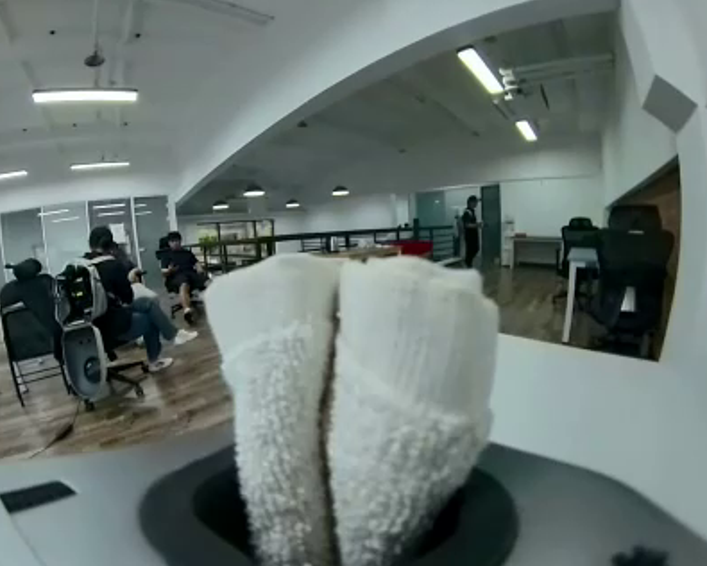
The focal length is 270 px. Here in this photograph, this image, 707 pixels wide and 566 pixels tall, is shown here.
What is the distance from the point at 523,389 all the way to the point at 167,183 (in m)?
7.454

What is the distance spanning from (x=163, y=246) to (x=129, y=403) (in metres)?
2.963

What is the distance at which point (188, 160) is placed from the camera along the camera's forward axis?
468.6 cm

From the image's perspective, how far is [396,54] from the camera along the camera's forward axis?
4.613 feet

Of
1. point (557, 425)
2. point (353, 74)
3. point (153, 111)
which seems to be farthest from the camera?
point (153, 111)

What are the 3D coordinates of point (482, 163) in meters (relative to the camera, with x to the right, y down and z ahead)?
(2.994, -2.736, 5.658)

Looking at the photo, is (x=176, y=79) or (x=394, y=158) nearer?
(x=176, y=79)

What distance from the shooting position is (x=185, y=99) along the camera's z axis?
369.3cm

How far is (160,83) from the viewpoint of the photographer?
3.047m

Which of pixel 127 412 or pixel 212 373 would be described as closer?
pixel 127 412

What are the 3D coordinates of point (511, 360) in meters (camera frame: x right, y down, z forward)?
(0.286, 0.140, 0.445)

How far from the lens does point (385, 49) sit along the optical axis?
1.418 metres

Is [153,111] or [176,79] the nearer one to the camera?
[176,79]

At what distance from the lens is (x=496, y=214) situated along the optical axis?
17.370ft

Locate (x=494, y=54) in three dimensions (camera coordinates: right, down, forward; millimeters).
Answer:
(1828, -2878, 2617)

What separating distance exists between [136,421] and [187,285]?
2.348 meters

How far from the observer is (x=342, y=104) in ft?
14.208

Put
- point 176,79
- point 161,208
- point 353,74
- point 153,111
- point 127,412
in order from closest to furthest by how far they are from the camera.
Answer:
point 127,412
point 353,74
point 176,79
point 153,111
point 161,208

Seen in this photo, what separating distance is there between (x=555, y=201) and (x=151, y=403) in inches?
275.38

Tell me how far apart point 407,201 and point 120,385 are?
17.293 feet

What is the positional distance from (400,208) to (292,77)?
3.419m

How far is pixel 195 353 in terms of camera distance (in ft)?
7.392

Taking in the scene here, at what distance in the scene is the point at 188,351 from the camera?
2281 millimetres
